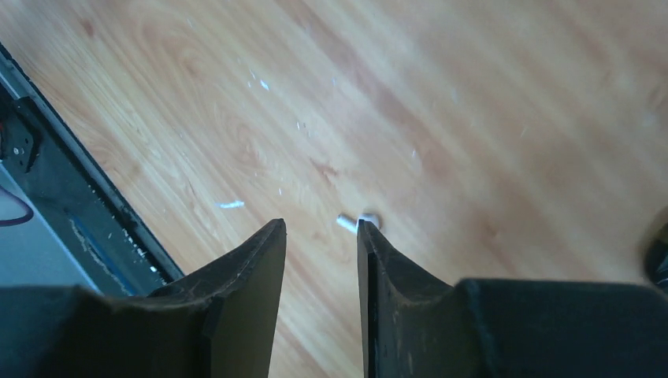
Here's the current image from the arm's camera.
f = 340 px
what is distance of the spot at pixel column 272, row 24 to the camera ~22.5 cm
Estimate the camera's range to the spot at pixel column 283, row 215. ~26.6 cm
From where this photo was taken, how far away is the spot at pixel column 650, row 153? ~15.9 cm
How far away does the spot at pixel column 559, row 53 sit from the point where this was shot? ~16.3 cm
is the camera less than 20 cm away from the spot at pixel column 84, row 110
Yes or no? No
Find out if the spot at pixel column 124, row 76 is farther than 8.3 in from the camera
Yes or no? Yes
